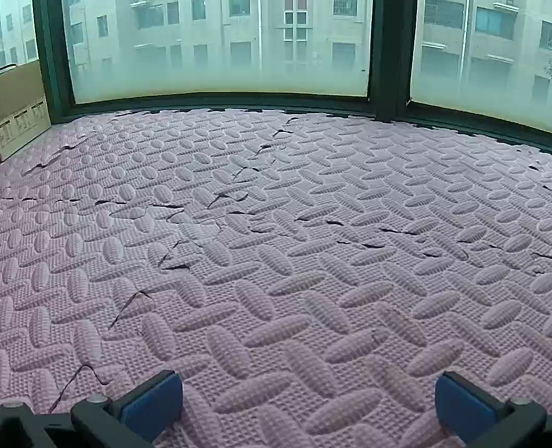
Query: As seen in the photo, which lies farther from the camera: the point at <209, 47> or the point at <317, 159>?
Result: point at <209, 47>
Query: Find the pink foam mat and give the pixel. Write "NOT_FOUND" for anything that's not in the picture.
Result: <309, 246>
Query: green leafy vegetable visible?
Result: no
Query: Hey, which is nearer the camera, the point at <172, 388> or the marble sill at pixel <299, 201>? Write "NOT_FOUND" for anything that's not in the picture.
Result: NOT_FOUND
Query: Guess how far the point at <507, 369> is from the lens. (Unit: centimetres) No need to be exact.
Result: 15
